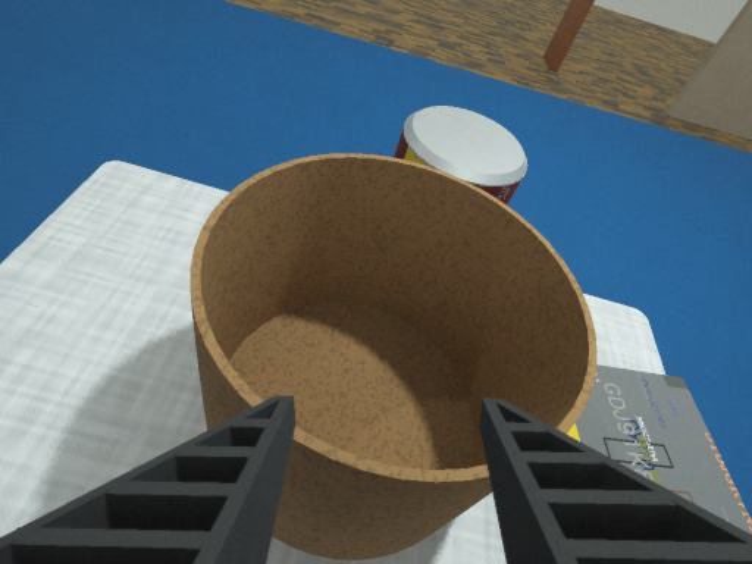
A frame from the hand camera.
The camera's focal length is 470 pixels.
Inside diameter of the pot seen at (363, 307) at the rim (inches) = 6
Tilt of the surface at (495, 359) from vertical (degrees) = 2
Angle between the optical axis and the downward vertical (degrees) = 44
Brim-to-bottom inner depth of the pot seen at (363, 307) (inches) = 4
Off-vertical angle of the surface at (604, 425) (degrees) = 90
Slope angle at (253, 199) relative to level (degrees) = 90
